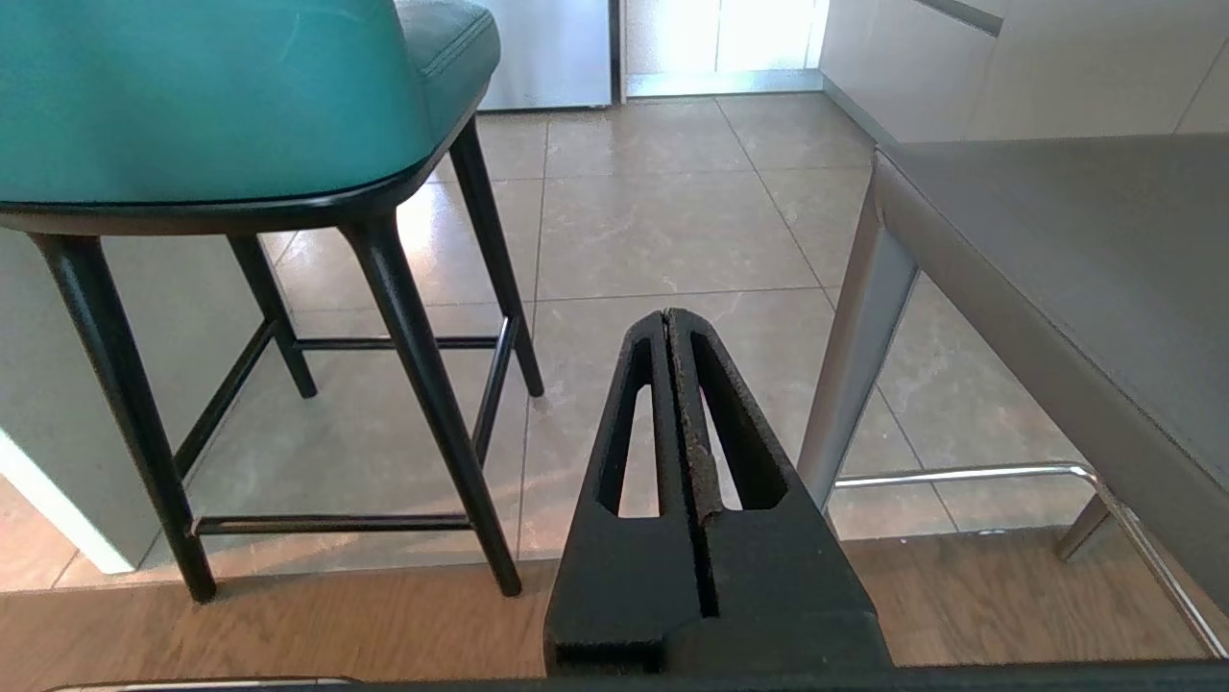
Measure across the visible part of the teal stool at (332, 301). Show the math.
Actual size: about 51.9 cm
Edge pixels: (63, 301), (520, 301)
Size in the image = 520 - 63 = 457 px
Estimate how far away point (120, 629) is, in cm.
77.9
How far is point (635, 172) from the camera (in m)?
1.815
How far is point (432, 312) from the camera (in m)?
1.306
